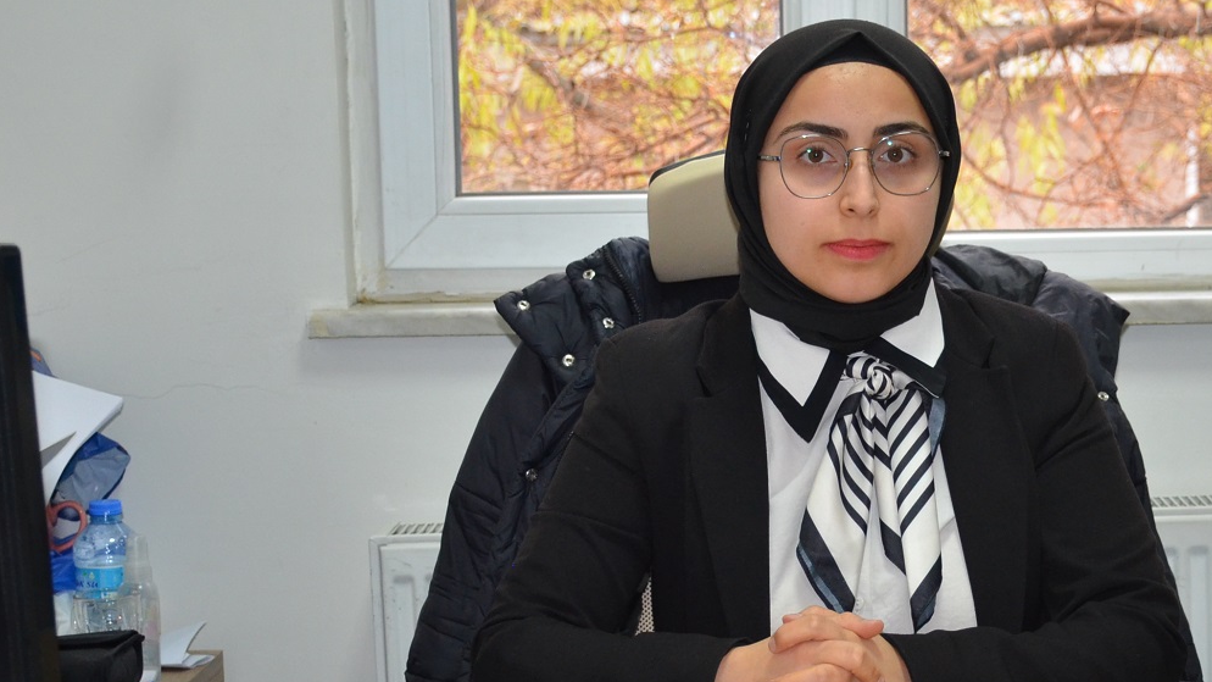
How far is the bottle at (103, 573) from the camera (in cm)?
248.0
